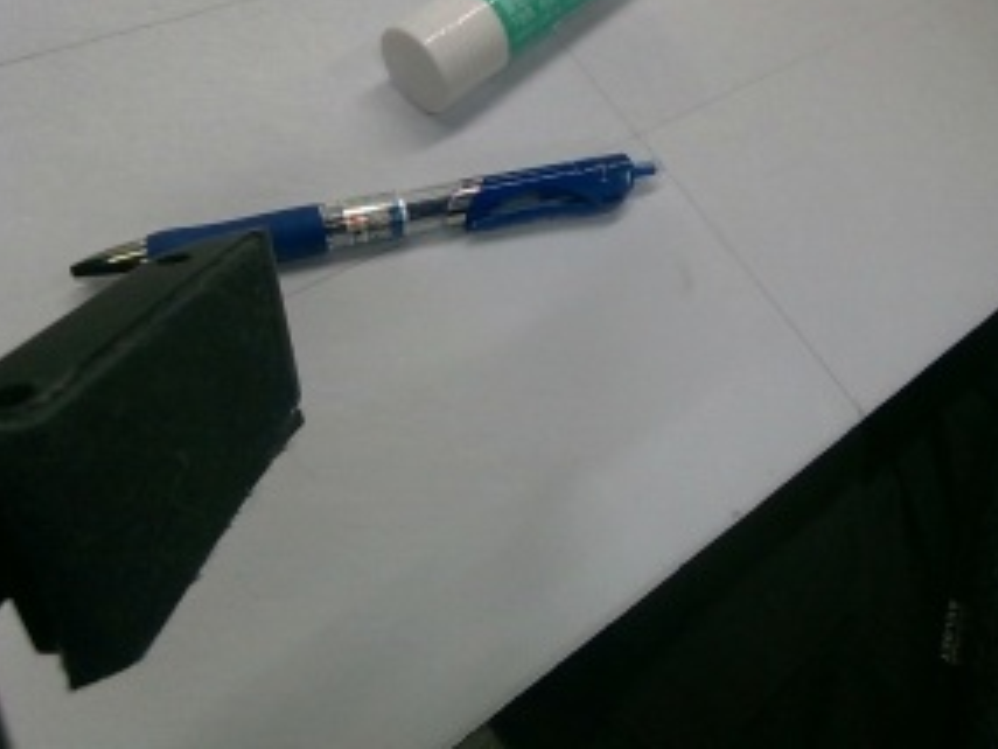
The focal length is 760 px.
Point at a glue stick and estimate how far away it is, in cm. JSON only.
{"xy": [456, 40], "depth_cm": 20.4}
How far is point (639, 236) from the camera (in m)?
0.22
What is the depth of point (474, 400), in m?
0.19
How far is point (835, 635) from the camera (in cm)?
25.5
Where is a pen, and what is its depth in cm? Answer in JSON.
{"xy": [579, 187], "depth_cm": 21.1}
